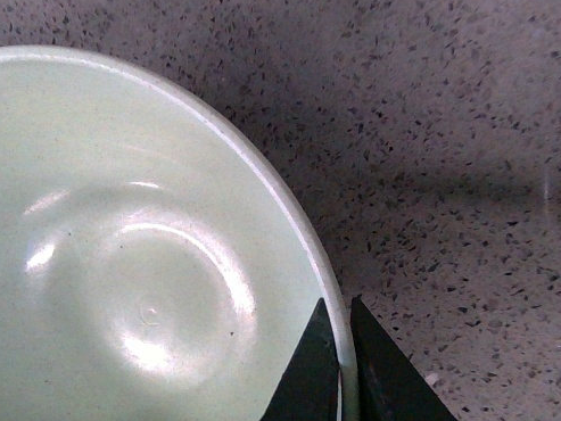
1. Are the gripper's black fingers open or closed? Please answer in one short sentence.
The fingers look nearly closed.
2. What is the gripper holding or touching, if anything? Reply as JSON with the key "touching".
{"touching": "rim of a pale green bowl"}
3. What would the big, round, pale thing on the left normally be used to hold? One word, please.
Food
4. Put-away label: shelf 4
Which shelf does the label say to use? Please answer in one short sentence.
The label says shelf 4.
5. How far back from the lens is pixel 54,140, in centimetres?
The estimated depth of pixel 54,140 from the camera is 12.0 cm.
